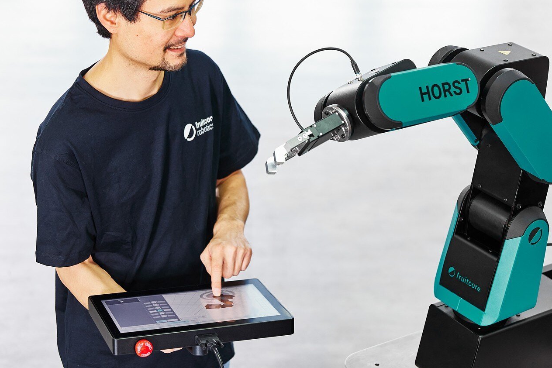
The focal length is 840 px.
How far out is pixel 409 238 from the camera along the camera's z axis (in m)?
2.80

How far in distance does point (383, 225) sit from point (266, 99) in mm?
568

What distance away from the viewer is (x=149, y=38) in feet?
4.81

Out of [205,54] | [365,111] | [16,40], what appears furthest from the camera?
[16,40]

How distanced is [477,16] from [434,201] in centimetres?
63

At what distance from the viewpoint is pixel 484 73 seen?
1282mm

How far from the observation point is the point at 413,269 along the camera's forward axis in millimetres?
2795

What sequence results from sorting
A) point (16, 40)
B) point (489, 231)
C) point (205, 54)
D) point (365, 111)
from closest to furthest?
point (365, 111) < point (489, 231) < point (205, 54) < point (16, 40)

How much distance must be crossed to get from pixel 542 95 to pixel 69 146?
80 centimetres

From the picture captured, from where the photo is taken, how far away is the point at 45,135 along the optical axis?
1.47 meters

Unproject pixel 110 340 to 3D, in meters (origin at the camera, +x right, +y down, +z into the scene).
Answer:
(-0.26, 0.24, 1.30)

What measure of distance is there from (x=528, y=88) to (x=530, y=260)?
0.98ft

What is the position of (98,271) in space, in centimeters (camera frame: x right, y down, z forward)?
(-33, 16, 155)

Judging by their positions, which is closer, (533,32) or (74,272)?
(74,272)

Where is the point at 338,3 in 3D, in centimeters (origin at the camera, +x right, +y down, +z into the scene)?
(20, -59, 276)

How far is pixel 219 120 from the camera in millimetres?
1699

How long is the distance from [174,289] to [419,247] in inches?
57.2

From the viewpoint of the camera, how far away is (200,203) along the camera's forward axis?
5.43 feet

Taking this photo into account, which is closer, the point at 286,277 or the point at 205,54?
the point at 205,54

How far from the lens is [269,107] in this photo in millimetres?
2704

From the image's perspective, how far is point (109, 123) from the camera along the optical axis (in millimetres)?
1501

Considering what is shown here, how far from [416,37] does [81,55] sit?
109 centimetres

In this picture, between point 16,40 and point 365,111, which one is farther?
point 16,40
